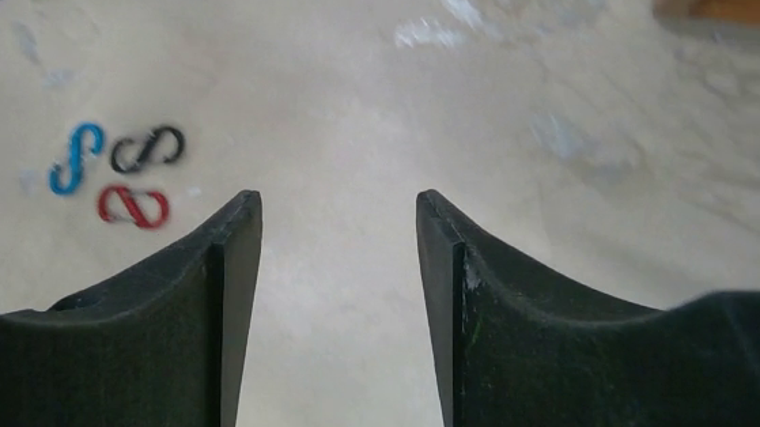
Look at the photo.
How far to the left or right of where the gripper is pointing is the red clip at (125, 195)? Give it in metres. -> 0.127 m left
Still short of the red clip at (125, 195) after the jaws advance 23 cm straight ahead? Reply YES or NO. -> NO
